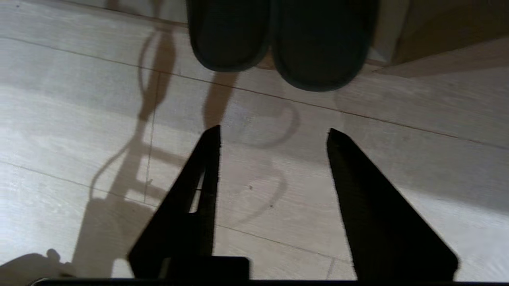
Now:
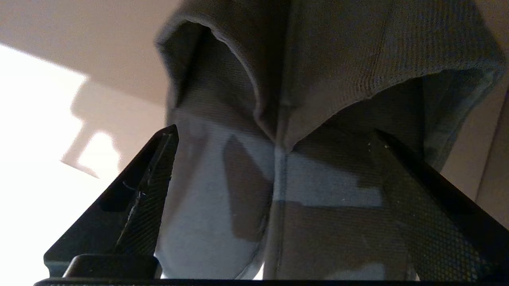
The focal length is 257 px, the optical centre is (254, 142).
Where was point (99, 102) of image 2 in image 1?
out of view
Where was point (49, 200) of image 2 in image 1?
[97, 70]
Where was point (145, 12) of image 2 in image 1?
out of view
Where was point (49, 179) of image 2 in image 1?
[91, 53]
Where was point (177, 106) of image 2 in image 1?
out of view
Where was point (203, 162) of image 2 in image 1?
out of view
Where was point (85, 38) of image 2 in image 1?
out of view
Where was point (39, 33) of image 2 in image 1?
out of view
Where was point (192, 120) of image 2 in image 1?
out of view
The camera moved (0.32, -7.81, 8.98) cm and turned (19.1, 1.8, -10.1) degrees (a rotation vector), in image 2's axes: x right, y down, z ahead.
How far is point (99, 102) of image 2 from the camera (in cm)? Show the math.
Same point in image 1: out of view, so can't triangulate
Depth by eye ≈ 18.7 cm
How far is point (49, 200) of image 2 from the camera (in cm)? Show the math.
Same point in image 1: (97, 70)
Lens distortion: small
With the camera's turn undone = (97, 70) rotated by (-19.1, -1.8, 10.1) degrees = (102, 131)
Disparity in y = 131 − 200 = -69 px
Pixels from centre = 131 − 142 = -11 px
Depth = (focal length × move down − pixels from centre × move ahead) ÷ disparity = (257 × (-7.81) − (-11) × 8.98) ÷ (-69) = (-2007.17 − (-98.78)) ÷ (-69) = -1908.39 ÷ (-69) = 27.7 cm
